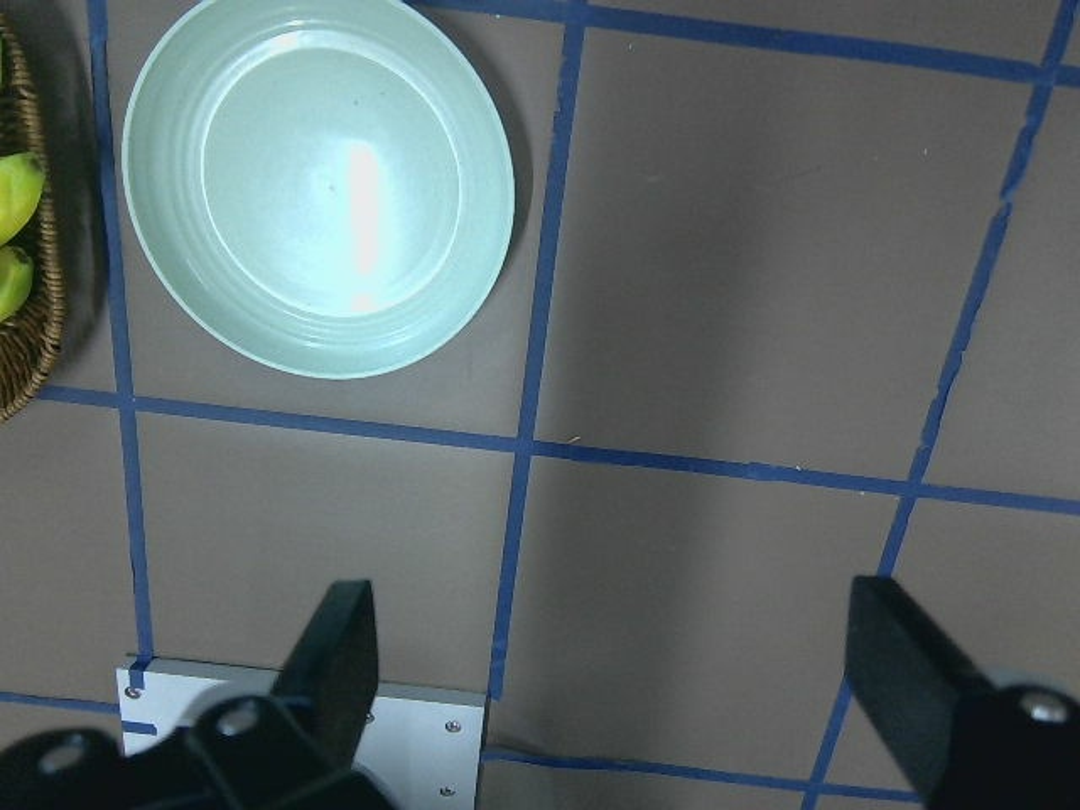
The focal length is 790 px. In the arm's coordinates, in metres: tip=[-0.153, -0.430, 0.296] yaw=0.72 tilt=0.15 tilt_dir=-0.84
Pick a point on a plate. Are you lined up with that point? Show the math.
Plate: pixel (316, 167)
Spot straight below the gripper: (584, 285)
Offset right in the picture ≈ -0.140 m
Offset up in the picture ≈ 0.065 m
Picture right, in the arm's axes = (cos(yaw), sin(yaw)) = (cos(0.72), sin(0.72)) = (0.752, 0.659)
Picture up, in the arm's axes = (-sin(yaw), cos(yaw)) = (-0.659, 0.752)
Move = offset right * picture right + offset up * picture up = -0.140 * (0.752, 0.659) + 0.065 * (-0.659, 0.752) = (-0.148, -0.043) m
New position = tip + move = (-0.153, -0.430) + (-0.148, -0.043) = (-0.301, -0.473) m
Distance to move = sqrt((-0.148)^2 + (-0.043)^2) = 0.154 m
Lined up (within 0.02 m)? 0.154 >= 0.02, so no
